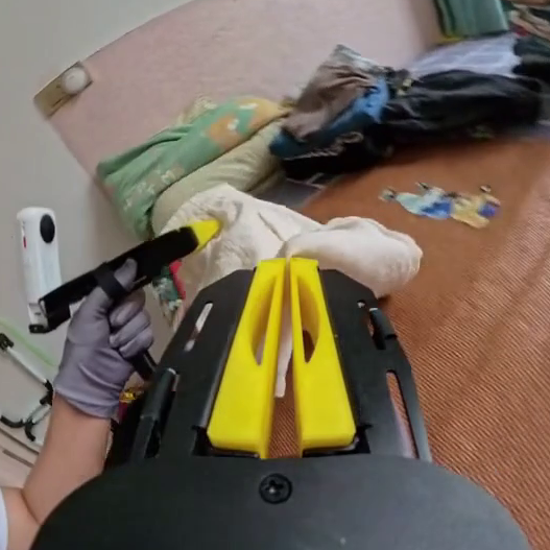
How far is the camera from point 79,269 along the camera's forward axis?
1103 mm

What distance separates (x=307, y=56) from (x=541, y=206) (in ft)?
4.36

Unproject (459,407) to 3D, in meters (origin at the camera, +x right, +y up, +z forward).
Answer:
(0.173, -0.128, 0.229)

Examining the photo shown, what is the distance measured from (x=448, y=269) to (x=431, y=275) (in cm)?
2.4

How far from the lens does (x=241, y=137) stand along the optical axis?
2.837ft

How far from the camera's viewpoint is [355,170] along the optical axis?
27.20 inches

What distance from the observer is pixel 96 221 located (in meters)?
1.07

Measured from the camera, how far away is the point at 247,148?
845 mm

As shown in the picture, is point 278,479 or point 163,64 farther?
point 163,64

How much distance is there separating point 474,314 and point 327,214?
1.235 ft

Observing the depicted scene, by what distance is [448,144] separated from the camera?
559 millimetres

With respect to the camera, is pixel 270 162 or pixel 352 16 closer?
pixel 270 162

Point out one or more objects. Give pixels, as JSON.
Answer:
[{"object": "shorts", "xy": [337, 248]}]

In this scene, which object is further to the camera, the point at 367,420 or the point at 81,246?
the point at 81,246

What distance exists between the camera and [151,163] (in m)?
0.90

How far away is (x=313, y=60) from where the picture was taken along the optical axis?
1219 mm

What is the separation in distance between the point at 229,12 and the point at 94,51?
1.919ft

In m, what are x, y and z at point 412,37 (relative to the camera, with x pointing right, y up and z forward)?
(0.884, 1.580, 1.427)
